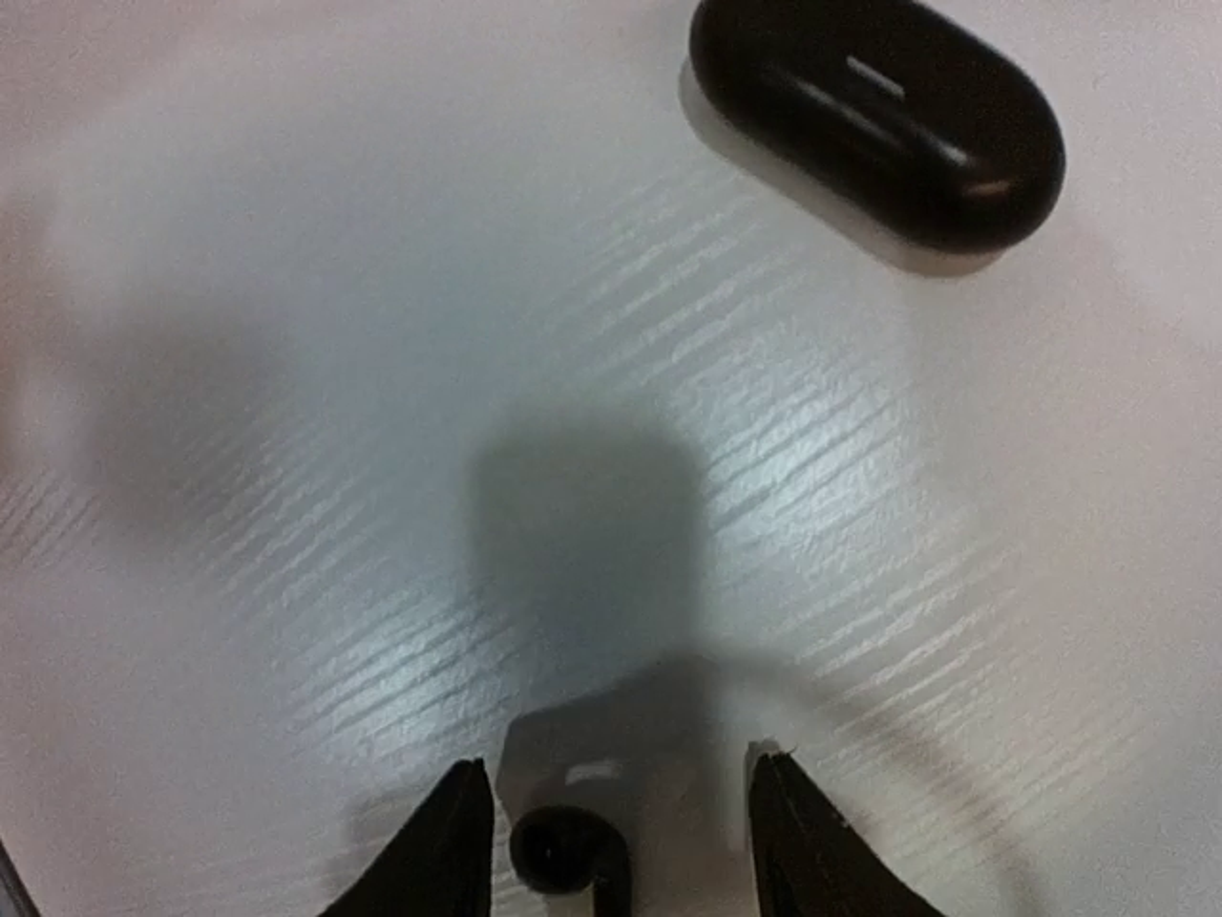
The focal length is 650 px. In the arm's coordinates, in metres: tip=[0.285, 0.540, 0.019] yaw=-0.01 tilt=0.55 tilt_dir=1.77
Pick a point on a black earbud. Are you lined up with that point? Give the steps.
Black earbud: pixel (566, 851)
Going straight down, the gripper lands at: (625, 782)
Offset right in the picture: about -0.008 m
Offset up in the picture: about -0.009 m
Picture right, in the arm's axes = (cos(yaw), sin(yaw)) = (cos(-0.01), sin(-0.01)) = (1.000, -0.010)
Picture up, in the arm's axes = (-sin(yaw), cos(yaw)) = (0.010, 1.000)
Move = offset right * picture right + offset up * picture up = -0.008 * (1.000, -0.010) + (-0.009) * (0.010, 1.000) = (-0.008, -0.009) m
New position = tip + move = (0.285, 0.540) + (-0.008, -0.009) = (0.277, 0.531) m
Distance to move = sqrt((-0.008)^2 + (-0.009)^2) = 0.012 m
Lined up (within 0.02 m)? 0.012 < 0.02, so yes
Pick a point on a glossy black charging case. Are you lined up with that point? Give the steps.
Glossy black charging case: pixel (875, 94)
Going straight down, the gripper lands at: (625, 782)
Offset right in the picture: about 0.043 m
Offset up in the picture: about 0.103 m
Picture right, in the arm's axes = (cos(yaw), sin(yaw)) = (cos(-0.01), sin(-0.01)) = (1.000, -0.010)
Picture up, in the arm's axes = (-sin(yaw), cos(yaw)) = (0.010, 1.000)
Move = offset right * picture right + offset up * picture up = 0.043 * (1.000, -0.010) + 0.103 * (0.010, 1.000) = (0.044, 0.103) m
New position = tip + move = (0.285, 0.540) + (0.044, 0.103) = (0.329, 0.643) m
Distance to move = sqrt(0.044^2 + 0.103^2) = 0.112 m
Lined up (within 0.02 m)? 0.112 >= 0.02, so no
